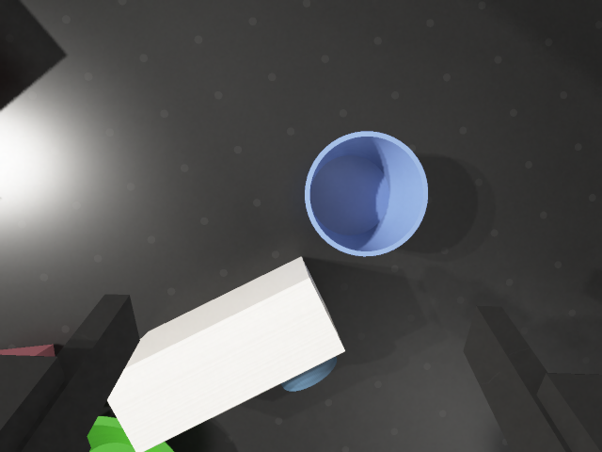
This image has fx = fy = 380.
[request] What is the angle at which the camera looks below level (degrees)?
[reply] approx. 85 deg
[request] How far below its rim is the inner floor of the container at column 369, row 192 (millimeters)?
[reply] approx. 42 millimetres
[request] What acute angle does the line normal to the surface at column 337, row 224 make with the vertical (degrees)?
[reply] approx. 0 deg
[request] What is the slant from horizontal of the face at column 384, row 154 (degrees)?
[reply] approx. 85 deg
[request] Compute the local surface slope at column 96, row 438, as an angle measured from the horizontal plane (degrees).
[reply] approx. 37 deg
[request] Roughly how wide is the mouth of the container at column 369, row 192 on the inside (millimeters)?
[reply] approx. 52 millimetres
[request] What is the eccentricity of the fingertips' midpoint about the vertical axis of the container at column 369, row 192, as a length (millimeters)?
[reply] approx. 47 millimetres
